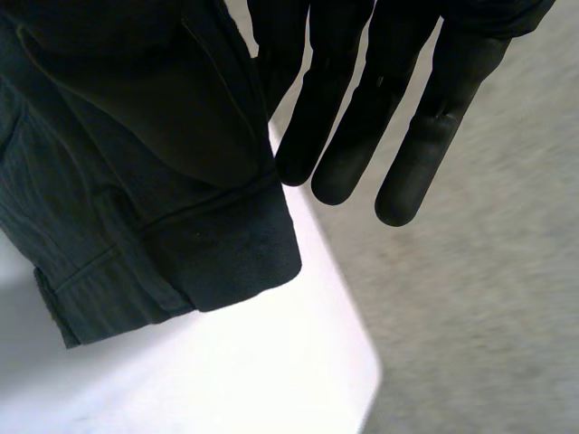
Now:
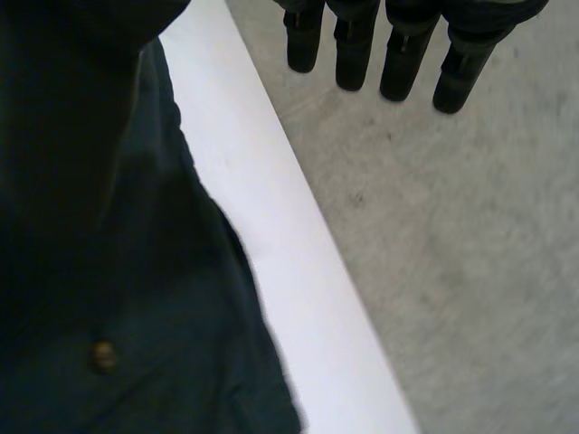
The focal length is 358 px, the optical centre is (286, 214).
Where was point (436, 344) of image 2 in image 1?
[391, 291]
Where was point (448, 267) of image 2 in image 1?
[400, 229]
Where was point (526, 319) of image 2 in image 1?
[460, 270]
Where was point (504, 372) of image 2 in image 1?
[443, 311]
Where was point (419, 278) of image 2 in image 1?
[378, 238]
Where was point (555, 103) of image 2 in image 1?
[483, 93]
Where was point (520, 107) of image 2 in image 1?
hidden
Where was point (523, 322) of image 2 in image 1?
[457, 272]
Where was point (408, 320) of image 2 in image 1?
[370, 272]
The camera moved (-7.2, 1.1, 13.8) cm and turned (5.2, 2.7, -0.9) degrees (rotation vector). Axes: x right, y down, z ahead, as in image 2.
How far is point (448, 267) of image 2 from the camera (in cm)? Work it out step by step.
In image 1: (400, 229)
Lens distortion: small
Without the rotation = (400, 229) rotated by (-5.2, -2.7, 0.9) degrees = (382, 263)
Disparity in x = 382 - 448 = -66 px
Pixels from centre = 382 - 286 = 96 px
Depth = (focal length * move right - pixels from centre * move ahead) / disparity = (358 * (-7.2) - 96 * 13.8) / (-66) = (-2577.6 - 1324.8) / (-66) = -3902.4 / (-66) = 59.1 cm
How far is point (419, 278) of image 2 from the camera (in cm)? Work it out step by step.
In image 1: (378, 238)
Lens distortion: small
Without the rotation = (378, 238) rotated by (-5.2, -2.7, 0.9) degrees = (360, 272)
Disparity in x = 360 - 419 = -59 px
Pixels from centre = 360 - 286 = 74 px
Depth = (focal length * move right - pixels from centre * move ahead) / disparity = (358 * (-7.2) - 74 * 13.8) / (-59) = (-2577.6 - 1021.2) / (-59) = -3598.8 / (-59) = 61.0 cm
